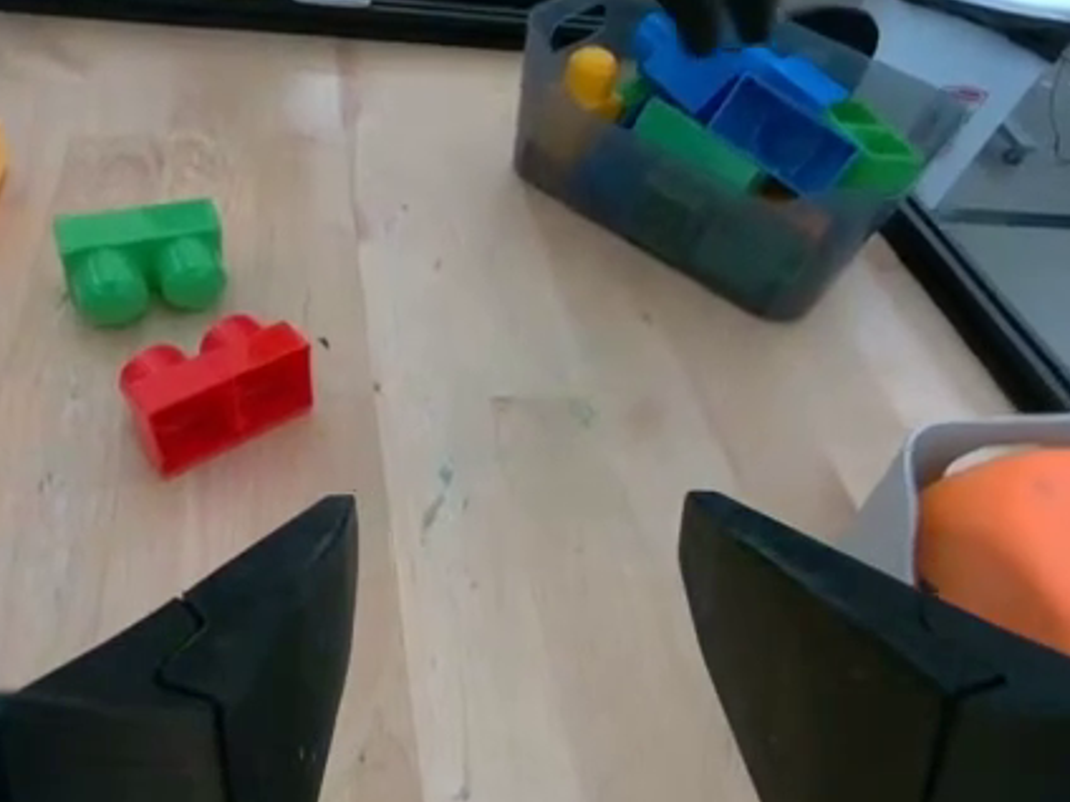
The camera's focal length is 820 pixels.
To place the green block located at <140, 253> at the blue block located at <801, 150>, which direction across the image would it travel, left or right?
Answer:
Right.
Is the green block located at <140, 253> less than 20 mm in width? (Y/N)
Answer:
N.
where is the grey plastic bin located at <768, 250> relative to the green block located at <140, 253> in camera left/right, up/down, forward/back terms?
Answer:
271 mm to the right; 10 mm up; 53 mm forward.
